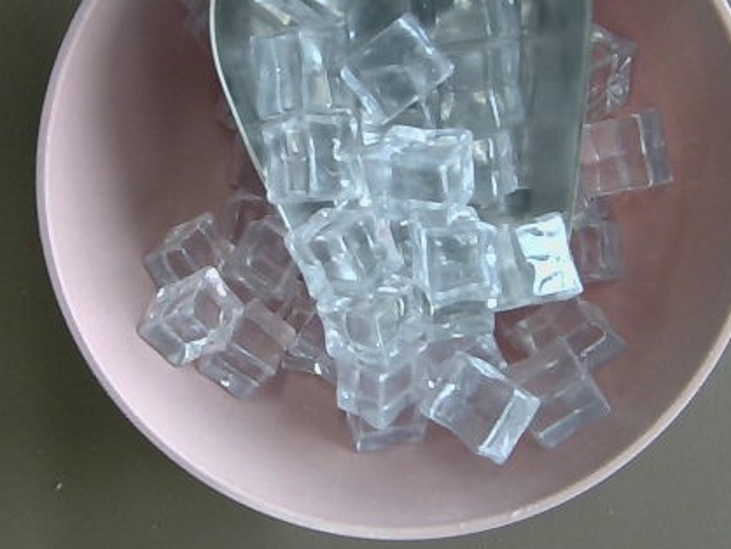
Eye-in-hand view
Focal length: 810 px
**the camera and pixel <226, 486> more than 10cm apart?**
Yes

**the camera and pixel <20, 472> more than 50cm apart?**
No

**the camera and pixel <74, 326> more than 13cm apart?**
Yes

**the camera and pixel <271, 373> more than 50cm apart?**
No

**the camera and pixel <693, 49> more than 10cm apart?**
Yes

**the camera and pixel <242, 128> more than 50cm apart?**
No

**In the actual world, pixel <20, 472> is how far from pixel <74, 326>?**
14.6cm

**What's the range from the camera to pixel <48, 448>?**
33.5cm

